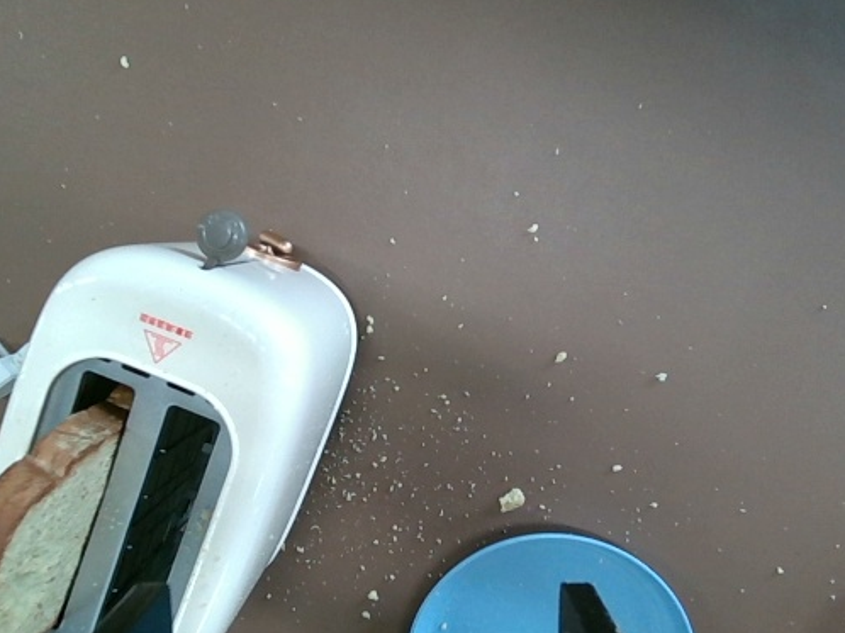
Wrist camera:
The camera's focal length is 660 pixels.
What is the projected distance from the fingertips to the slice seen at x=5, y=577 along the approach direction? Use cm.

7.7 cm

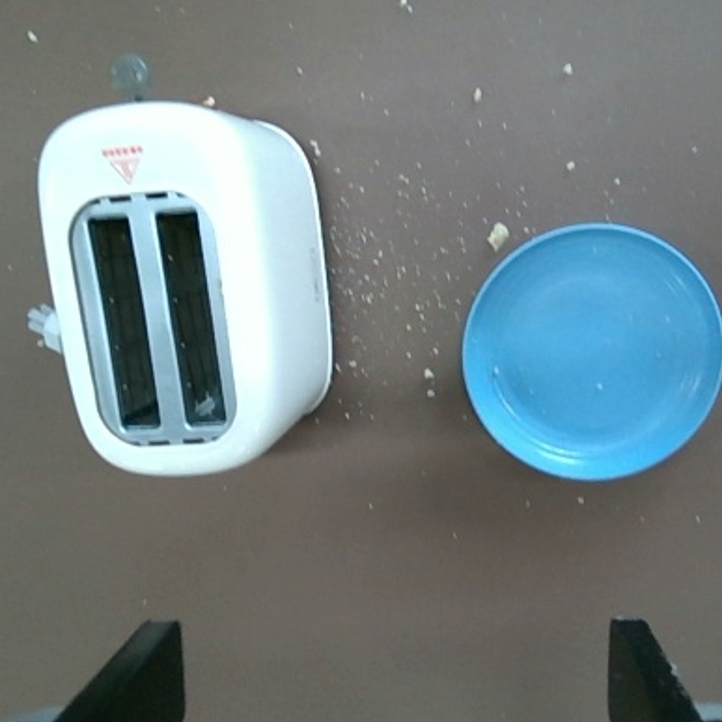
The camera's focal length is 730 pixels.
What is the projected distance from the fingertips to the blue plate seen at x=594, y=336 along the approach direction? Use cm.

40.7 cm

